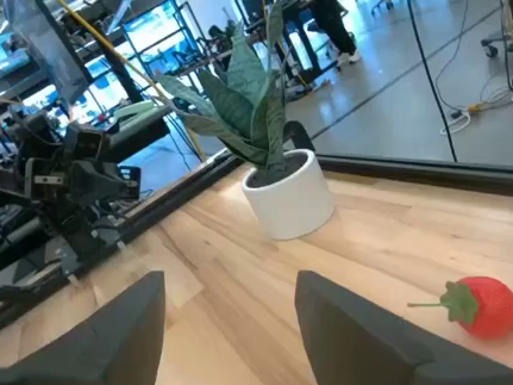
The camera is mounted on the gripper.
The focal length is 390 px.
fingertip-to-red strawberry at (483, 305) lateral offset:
Right 6.6 inches
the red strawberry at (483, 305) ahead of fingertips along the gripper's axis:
4.4 inches
